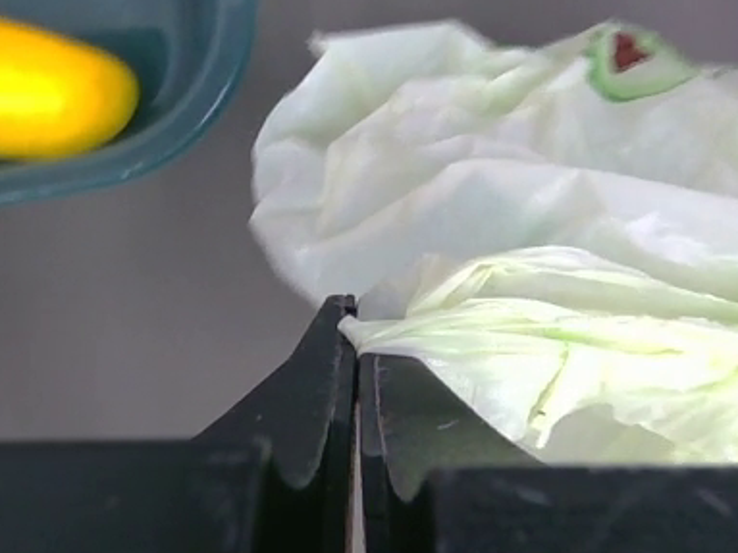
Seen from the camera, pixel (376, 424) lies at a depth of 87mm.
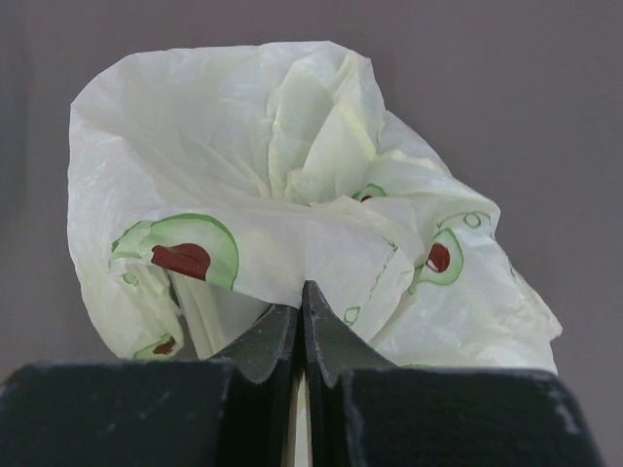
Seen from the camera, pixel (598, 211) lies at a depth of 343mm.
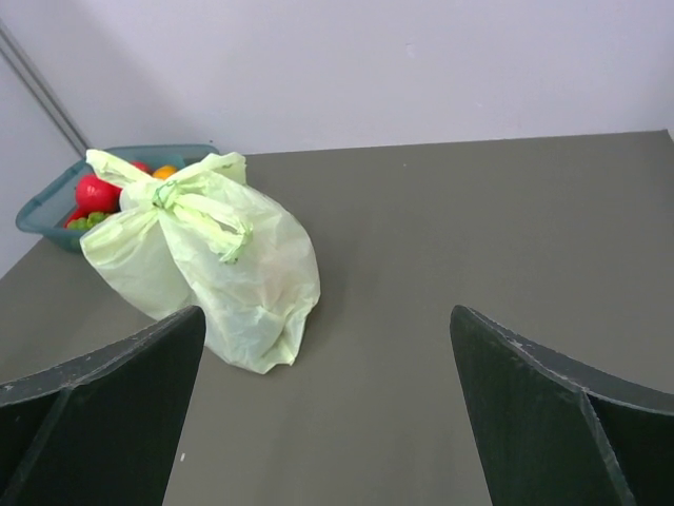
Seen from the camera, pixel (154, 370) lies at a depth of 105mm.
